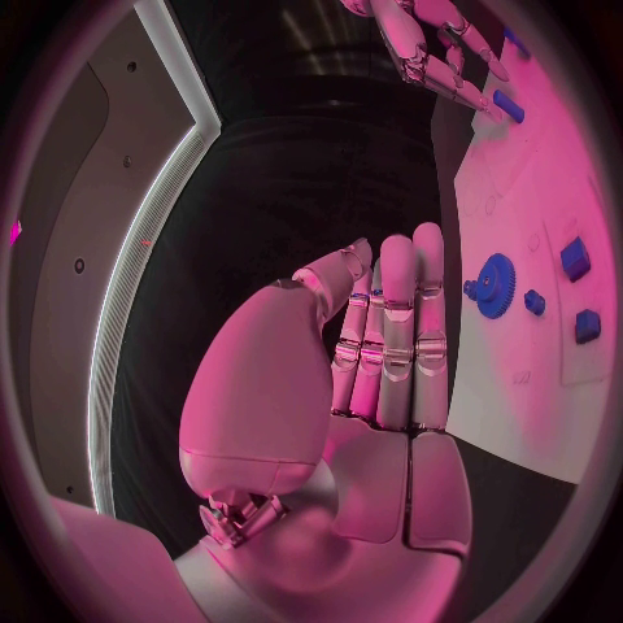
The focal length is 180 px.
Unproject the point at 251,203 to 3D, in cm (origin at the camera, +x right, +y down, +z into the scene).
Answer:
(-30.2, -41.3, 75.4)

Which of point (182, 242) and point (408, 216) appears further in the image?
point (182, 242)

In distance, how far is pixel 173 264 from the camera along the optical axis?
2.546 feet

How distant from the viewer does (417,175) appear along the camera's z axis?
0.63 metres

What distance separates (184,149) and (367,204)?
1.32 metres

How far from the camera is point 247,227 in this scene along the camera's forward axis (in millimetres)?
727

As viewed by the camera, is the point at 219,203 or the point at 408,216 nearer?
the point at 408,216

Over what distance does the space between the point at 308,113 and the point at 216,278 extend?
0.97 meters

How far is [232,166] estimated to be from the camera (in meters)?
0.85

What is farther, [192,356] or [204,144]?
[204,144]

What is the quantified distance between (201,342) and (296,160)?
82.4 centimetres

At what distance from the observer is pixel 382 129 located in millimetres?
712

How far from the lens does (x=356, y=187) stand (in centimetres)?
67.7

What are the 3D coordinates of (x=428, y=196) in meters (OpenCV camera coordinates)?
(0.499, -0.395, 0.603)

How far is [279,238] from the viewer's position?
68.7 centimetres

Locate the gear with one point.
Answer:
(492, 283)

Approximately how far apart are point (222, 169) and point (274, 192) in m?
0.47

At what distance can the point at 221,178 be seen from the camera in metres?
0.84
